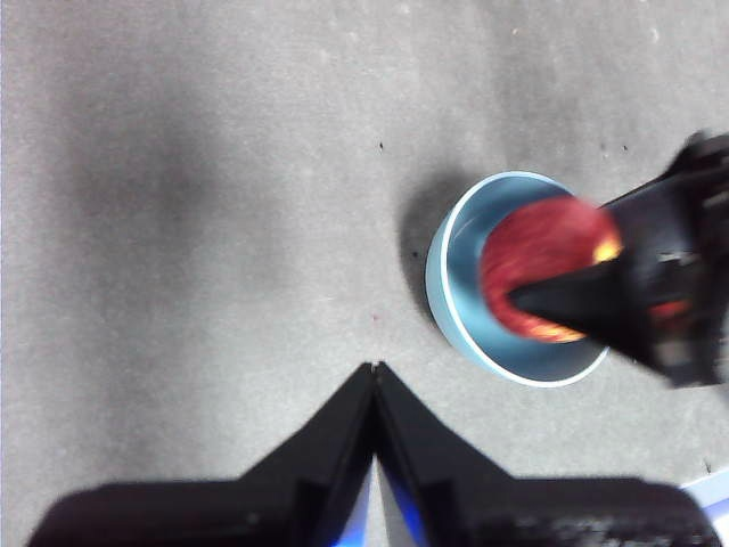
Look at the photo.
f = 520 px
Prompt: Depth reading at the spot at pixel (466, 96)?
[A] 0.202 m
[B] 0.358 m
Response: [B]

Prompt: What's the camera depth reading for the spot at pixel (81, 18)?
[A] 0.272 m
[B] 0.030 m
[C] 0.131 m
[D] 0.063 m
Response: [A]

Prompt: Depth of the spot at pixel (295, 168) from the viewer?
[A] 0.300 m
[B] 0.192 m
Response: [A]

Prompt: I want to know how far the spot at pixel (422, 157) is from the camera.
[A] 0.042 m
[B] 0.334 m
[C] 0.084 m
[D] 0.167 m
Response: [B]

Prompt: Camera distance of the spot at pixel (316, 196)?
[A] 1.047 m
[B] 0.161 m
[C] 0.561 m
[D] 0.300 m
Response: [D]

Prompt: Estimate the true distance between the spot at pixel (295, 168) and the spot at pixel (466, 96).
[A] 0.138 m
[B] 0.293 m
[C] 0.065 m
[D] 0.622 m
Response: [A]

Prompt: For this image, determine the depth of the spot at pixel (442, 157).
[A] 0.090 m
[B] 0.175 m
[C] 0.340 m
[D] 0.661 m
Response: [C]

